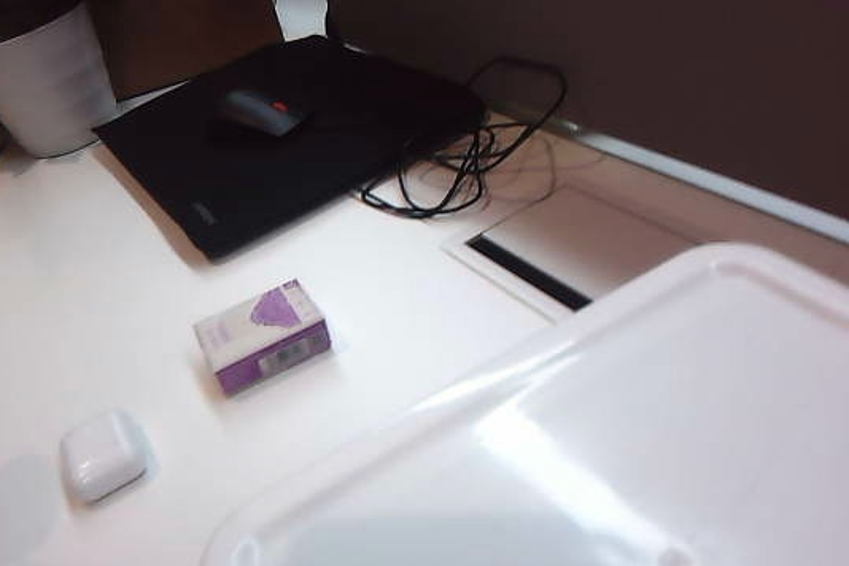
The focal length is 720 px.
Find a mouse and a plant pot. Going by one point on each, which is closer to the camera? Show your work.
Mouse: at (250, 108), depth: about 67.3 cm
Plant pot: at (42, 80), depth: about 79.5 cm
Depths: 67.3 < 79.5
Closer to the camera: mouse
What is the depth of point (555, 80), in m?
0.538
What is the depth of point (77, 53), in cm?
80.9
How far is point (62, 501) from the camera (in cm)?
41.6
